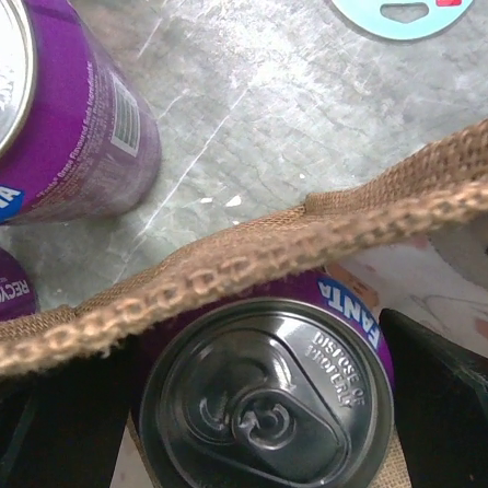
Right now, the purple Fanta can located at (x=267, y=407) is 2.5 in from the gripper tips.
